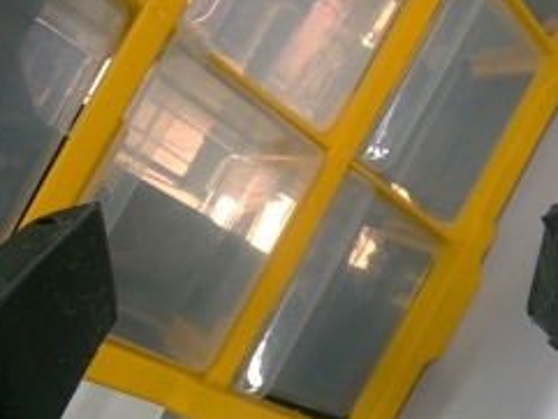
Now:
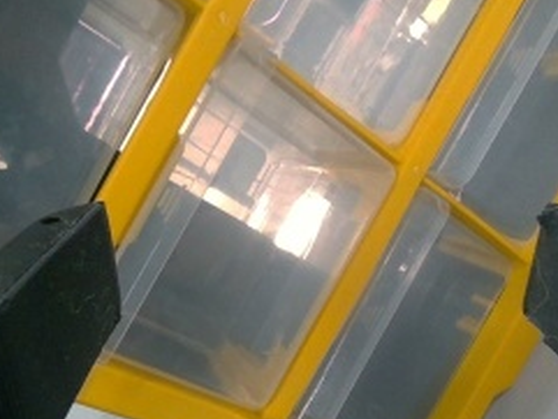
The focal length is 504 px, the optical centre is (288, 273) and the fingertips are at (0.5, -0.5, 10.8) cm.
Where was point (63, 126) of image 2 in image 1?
[19, 115]
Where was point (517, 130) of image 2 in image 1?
[439, 121]
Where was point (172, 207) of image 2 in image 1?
[114, 185]
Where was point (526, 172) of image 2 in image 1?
[449, 159]
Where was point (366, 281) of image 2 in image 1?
[300, 257]
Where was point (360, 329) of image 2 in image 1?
[296, 302]
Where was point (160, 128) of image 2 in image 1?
[105, 113]
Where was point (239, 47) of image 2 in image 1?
[176, 40]
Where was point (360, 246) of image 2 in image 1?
[292, 224]
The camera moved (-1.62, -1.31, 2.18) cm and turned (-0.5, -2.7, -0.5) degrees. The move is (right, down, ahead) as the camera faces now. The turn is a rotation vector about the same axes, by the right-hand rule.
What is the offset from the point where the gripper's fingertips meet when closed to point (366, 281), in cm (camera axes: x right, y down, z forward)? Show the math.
Same point in image 1: (300, 257)
Lens distortion: small
Without the rotation = (300, 257) rotated by (0.5, 2.7, 0.5) degrees = (324, 253)
Disparity in x = 324 - 366 = -42 px
Pixels from centre = 324 - 288 = 36 px
Depth = (focal length * move right - pixels from centre * move ahead) / disparity = (504 * (-1.62) - 36 * 2.18) / (-42) = (-816.48 - 78.48) / (-42) = -894.96 / (-42) = 21.3 cm
Right of the camera = (x - centre x) * depth / focal length = (366 - 288) * 21.3 / 504 = 3.3 cm
Down from the camera = (y - centre y) * depth / focal length = (281 - 273) * 21.3 / 504 = 0.3 cm
From the fingertips = (right, down, depth) - fingertips = (3.3, 0.3, 21.3) - (0.5, -0.5, 10.8) = (2.8, 0.8, 10.5) cm
Is that point where the fingertips would close? no
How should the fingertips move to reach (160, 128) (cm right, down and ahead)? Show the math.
Same point in image 1: (105, 113)
Lens distortion: small
Without the rotation = (105, 113) rotated by (0.5, 2.7, 0.5) degrees = (132, 109)
Disparity in x = 132 - 160 = -28 px
Pixels from centre = 132 - 288 = -156 px
Depth = (focal length * move right - pixels from centre * move ahead) / disparity = (504 * (-1.62) - (-156) * 2.18) / (-28) = (-816.48 - (-340.08)) / (-28) = -476.4 / (-28) = 17.0 cm
Right of the camera = (x - centre x) * depth / focal length = (160 - 288) * 17.0 / 504 = -4.3 cm
Down from the camera = (y - centre y) * depth / focal length = (128 - 273) * 17.0 / 504 = -4.9 cm
From the fingertips = (right, down, depth) - fingertips = (-4.3, -4.9, 17.0) - (0.5, -0.5, 10.8) = (-4.8, -4.4, 6.2) cm
Is that point where the fingertips would close? no
